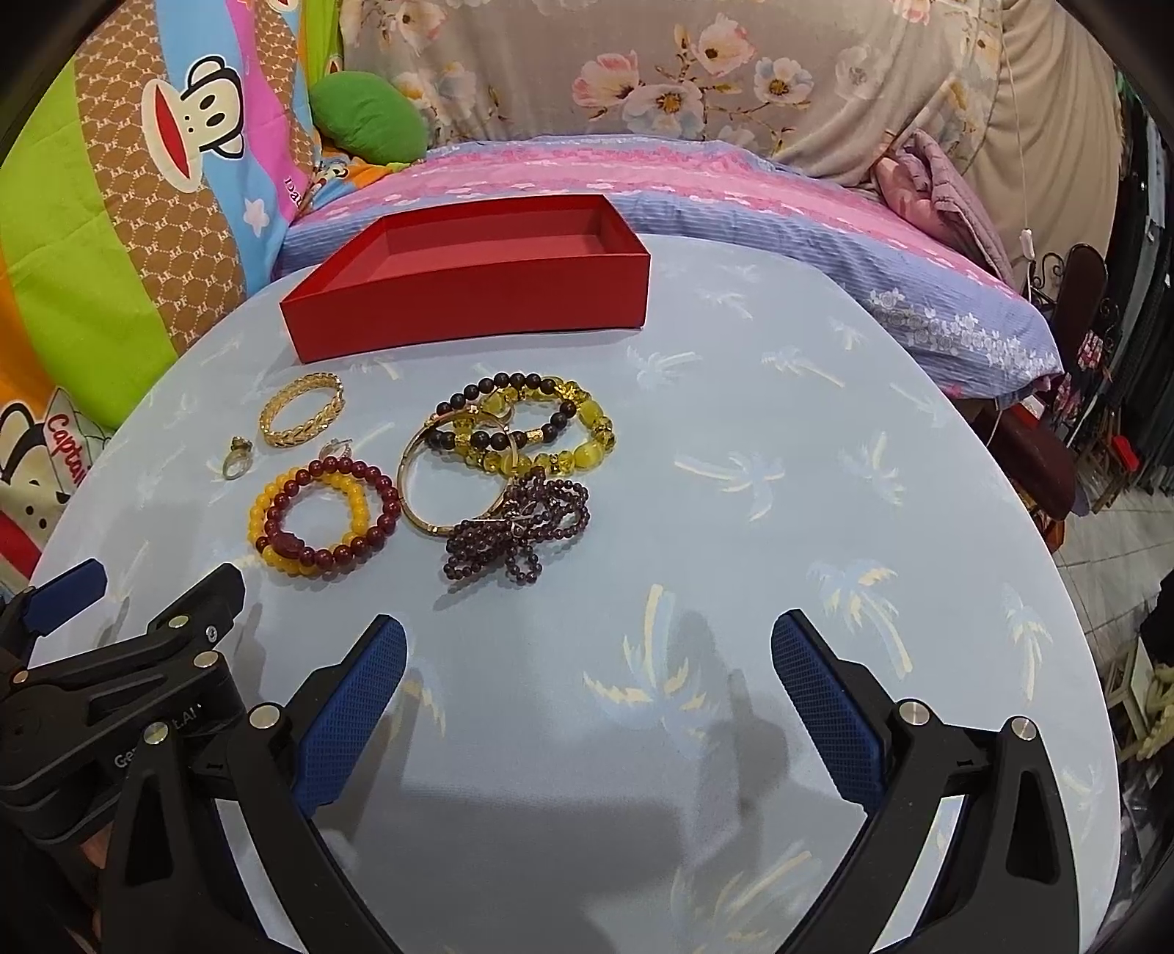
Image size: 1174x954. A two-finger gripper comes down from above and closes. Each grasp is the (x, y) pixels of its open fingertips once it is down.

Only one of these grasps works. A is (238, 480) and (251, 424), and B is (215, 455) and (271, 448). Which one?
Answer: A

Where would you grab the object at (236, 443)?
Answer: [[241, 430], [243, 476]]

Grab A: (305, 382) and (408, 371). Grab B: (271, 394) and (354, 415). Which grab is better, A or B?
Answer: B

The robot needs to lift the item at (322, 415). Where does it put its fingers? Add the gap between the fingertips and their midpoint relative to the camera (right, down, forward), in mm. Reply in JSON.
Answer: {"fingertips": [[256, 415], [349, 412]], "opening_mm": 75, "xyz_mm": [-166, -46, 220]}

